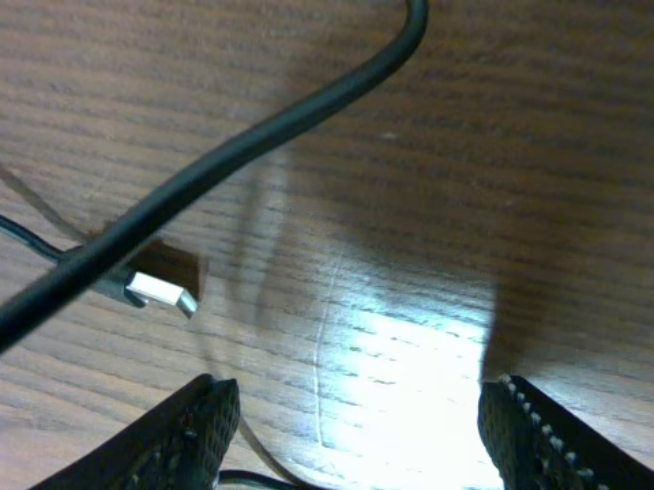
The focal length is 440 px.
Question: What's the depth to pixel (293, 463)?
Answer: 12.2 centimeters

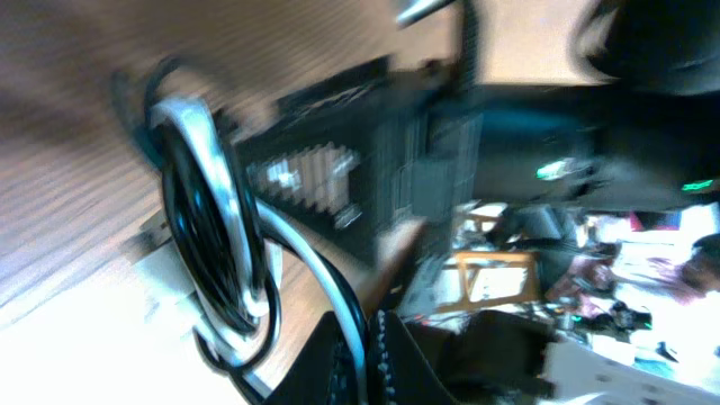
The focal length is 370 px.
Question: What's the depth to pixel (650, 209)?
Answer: 15.2 centimeters

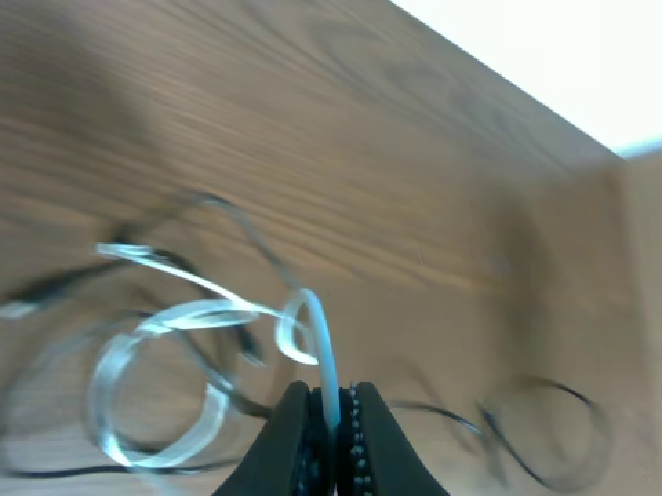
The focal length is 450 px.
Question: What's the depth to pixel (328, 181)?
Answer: 43.0 centimeters

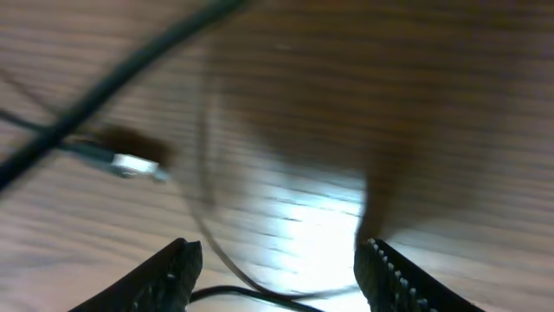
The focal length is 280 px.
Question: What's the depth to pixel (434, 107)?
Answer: 7.7 centimeters

